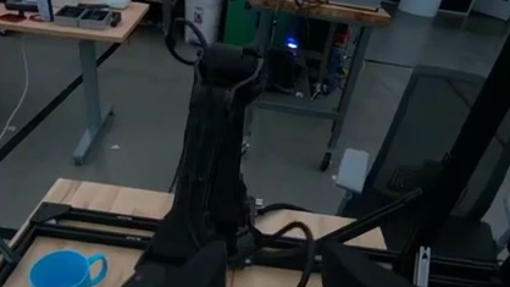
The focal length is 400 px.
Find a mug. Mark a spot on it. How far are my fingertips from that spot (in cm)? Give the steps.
Where the fingertips would meet: at (282, 265), depth: about 11.0 cm
Mug: at (62, 270), depth: about 64.6 cm
Forward = object depth - fingertip depth = 64.6 - 11.0 = 53.6 cm
Right of the fingertips: about -31.0 cm
Down from the fingertips: about 10.3 cm
Straight-line distance = sqrt(forward^2 + right^2 + down^2) = sqrt(53.6^2 + (-31.0)^2 + 10.3^2) = 62.8 cm
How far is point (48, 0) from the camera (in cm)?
222.1
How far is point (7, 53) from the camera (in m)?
3.59
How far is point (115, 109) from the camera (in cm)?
306.5
